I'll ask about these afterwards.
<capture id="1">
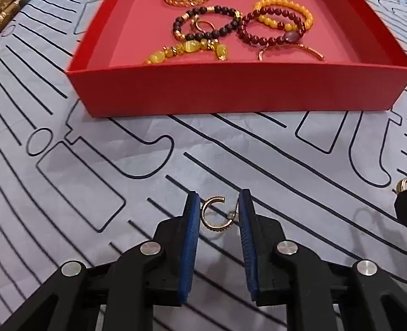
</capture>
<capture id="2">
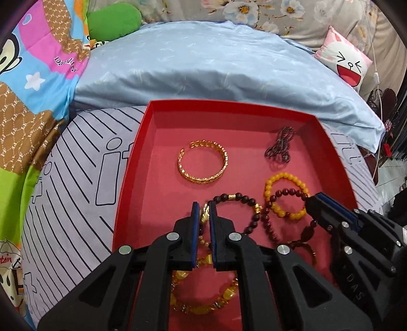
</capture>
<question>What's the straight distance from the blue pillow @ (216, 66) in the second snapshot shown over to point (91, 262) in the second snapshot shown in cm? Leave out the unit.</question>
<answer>38.0</answer>
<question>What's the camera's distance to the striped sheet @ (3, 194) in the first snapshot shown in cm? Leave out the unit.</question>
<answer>15.9</answer>
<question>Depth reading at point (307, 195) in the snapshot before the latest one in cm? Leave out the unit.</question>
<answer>15.6</answer>
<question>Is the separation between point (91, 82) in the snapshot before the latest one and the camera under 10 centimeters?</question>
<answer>no</answer>
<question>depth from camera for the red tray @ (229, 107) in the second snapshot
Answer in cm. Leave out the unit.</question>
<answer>18.6</answer>
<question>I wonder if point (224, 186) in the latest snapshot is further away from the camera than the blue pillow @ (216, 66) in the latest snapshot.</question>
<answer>no</answer>
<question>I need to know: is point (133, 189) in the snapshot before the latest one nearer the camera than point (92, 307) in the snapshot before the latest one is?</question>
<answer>no</answer>
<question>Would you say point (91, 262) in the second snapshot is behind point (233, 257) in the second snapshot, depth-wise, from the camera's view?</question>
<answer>yes</answer>
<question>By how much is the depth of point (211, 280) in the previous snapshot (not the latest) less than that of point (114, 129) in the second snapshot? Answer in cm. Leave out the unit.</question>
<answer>7.6</answer>
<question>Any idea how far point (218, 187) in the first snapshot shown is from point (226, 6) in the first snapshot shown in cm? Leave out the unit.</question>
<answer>20.4</answer>
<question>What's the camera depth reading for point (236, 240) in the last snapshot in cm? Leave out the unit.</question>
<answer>7.4</answer>
